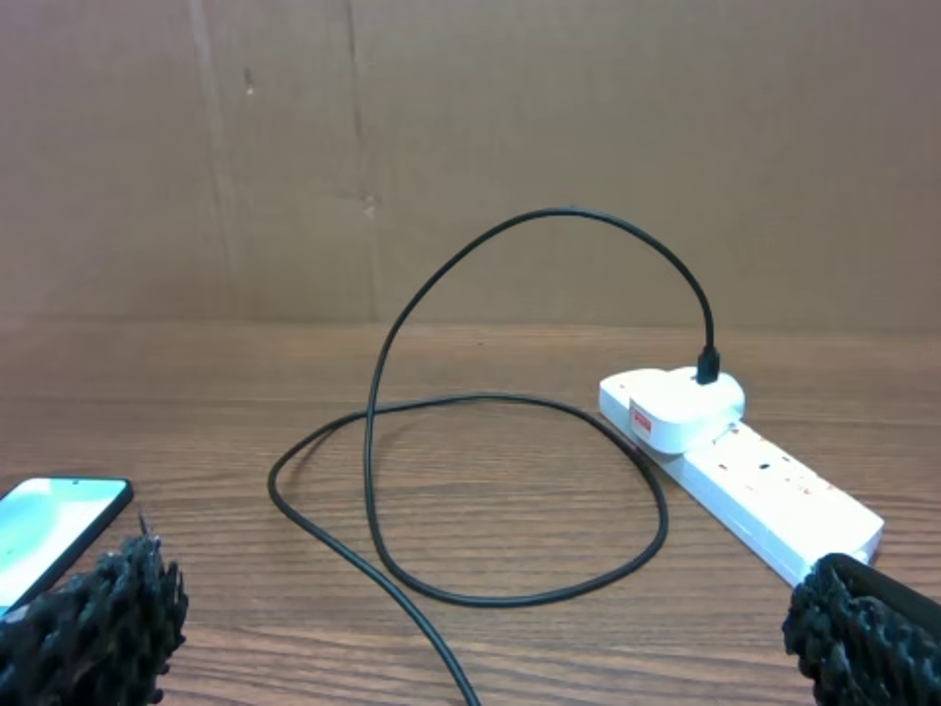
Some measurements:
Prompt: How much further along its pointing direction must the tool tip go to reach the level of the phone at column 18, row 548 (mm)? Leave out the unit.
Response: 199

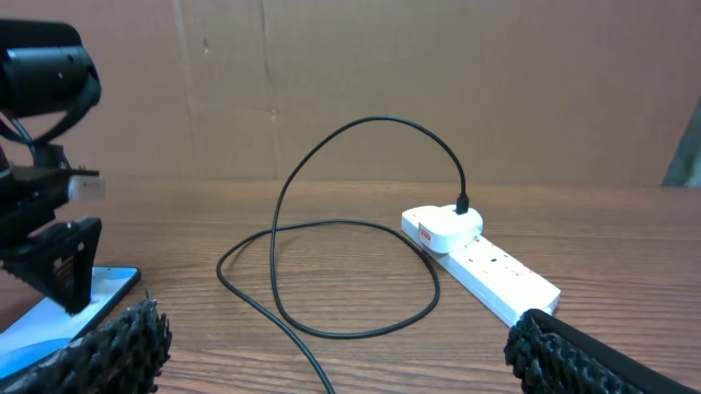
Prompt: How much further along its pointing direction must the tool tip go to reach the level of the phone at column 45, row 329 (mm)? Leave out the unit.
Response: 168

